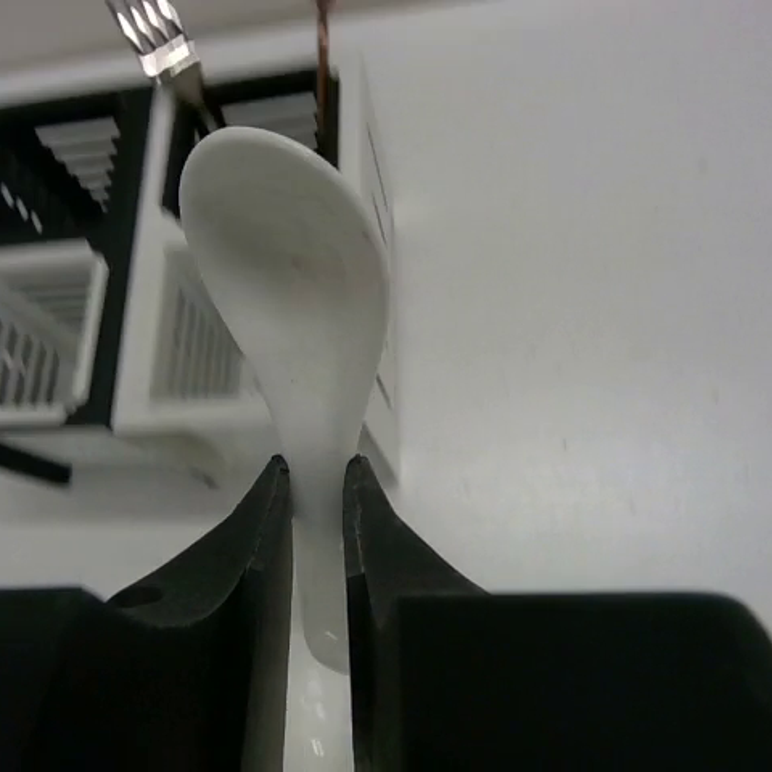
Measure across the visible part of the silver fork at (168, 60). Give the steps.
Physical size ≈ 2.7 cm
Endpoints: (146, 73), (194, 46)
Apparent size = √((194 − 146)² + (73 − 46)²) = 55 px
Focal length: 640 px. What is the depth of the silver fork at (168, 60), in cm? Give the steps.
Depth = focal length × physical size ÷ apparent size = 640 × 2.7 ÷ 55 = 31.4 cm
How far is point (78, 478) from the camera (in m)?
0.40
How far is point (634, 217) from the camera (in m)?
0.39
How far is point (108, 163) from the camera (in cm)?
36.4
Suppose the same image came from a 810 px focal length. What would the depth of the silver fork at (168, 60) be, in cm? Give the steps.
Depth = focal length × physical size ÷ apparent size = 810 × 2.7 ÷ 55 = 39.8 cm
